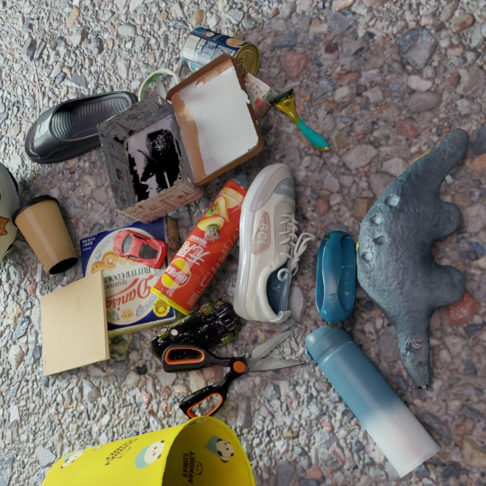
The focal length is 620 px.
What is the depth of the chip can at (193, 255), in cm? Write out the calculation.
Edges: (247, 188), (167, 304)
True span across the line of sight ≈ 21.9 cm
Apparent span = √((247 − 167)² + (304 − 188)²) = 141 px
Distance from the camera = focal length × true span / apparent span = 620 × 21.9 / 141 = 96.3 cm
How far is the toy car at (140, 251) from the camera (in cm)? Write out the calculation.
Edges: (114, 238), (166, 257)
True span across the line of sight ≈ 9.0 cm
Apparent span = √((166 − 114)² + (257 − 238)²) = 55 px
Distance from the camera = focal length × true span / apparent span = 620 × 9.0 / 55 = 101.5 cm
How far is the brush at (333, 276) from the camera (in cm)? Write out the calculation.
Edges: (338, 230), (335, 323)
True span across the line of sight ≈ 12.8 cm
Apparent span = √((338 − 335)² + (323 − 230)²) = 93 px
Distance from the camera = focal length × true span / apparent span = 620 × 12.8 / 93 = 85.3 cm
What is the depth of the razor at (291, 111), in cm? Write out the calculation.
Edges: (286, 91), (325, 151)
True span across the line of sight ≈ 11.1 cm
Apparent span = √((325 − 286)² + (151 − 91)²) = 72 px
Distance from the camera = focal length × true span / apparent span = 620 × 11.1 / 72 = 95.6 cm
